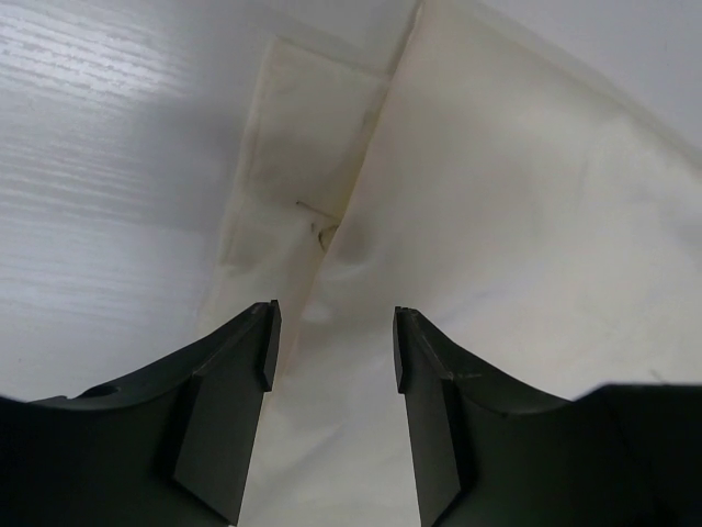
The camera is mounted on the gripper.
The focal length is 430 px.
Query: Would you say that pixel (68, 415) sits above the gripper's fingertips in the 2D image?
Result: no
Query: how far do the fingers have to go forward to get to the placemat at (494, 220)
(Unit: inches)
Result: approx. 2.1 inches
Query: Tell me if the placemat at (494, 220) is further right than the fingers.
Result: yes
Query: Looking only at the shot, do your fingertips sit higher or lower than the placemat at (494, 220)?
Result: lower
